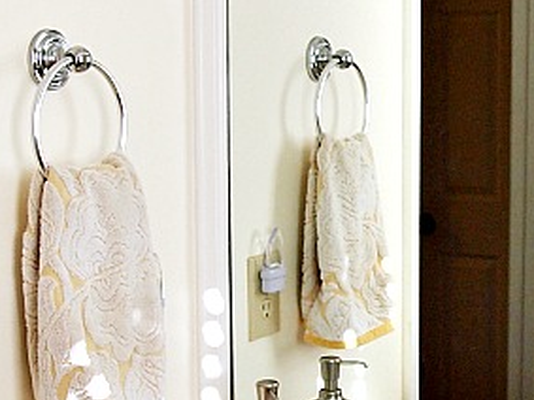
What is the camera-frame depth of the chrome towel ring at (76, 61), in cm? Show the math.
Edges: (46, 29), (46, 174)
True size parallel to the image plane ≈ 16.4 cm
Apparent size = 174 - 29 = 145 px
Focal length ≈ 1420 px
Depth = focal length · true size / apparent size = 1420 · 16.4 / 145 = 160.6 cm
